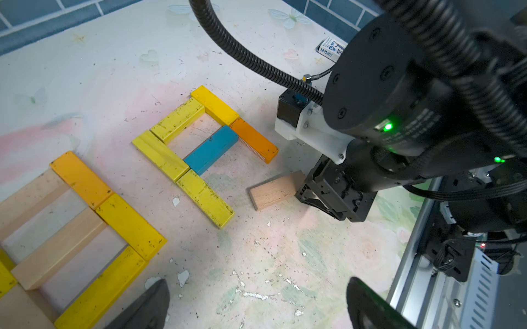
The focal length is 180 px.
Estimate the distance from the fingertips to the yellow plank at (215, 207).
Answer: About 16.9 centimeters.
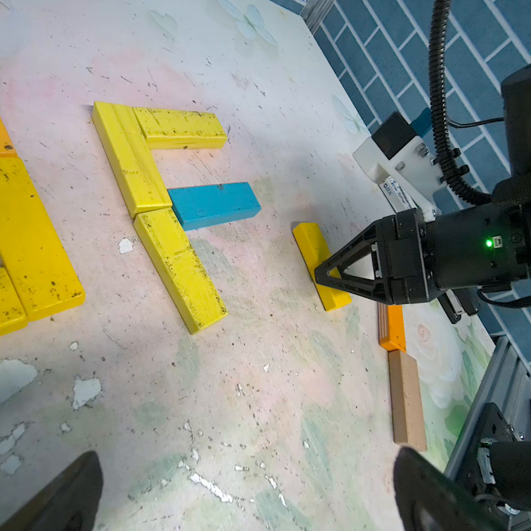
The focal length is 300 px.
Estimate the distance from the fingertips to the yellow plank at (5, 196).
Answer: About 18.1 centimeters.
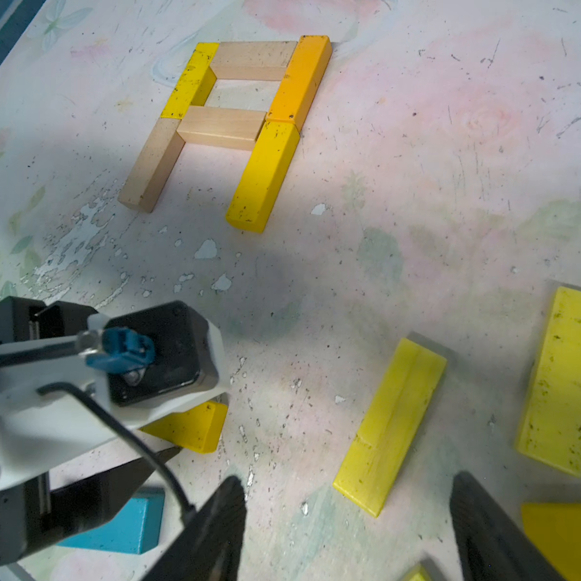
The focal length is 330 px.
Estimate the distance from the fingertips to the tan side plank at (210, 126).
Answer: About 31.3 centimeters.
